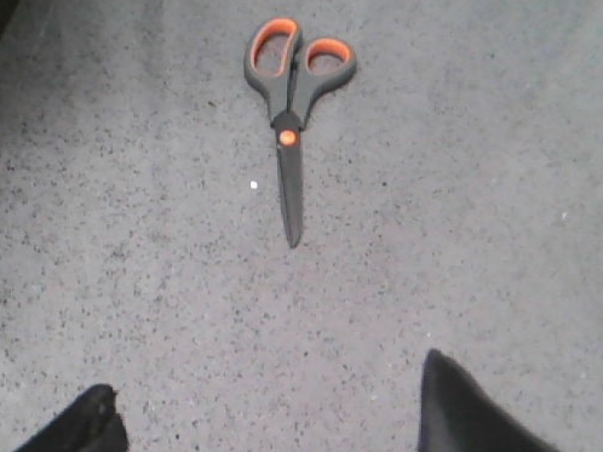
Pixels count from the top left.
What's the move from fingertips to the scissors at x=289, y=91, per gripper axis? (in meters) Round it. Answer: 0.01 m to the right, 0.04 m up, 0.33 m forward
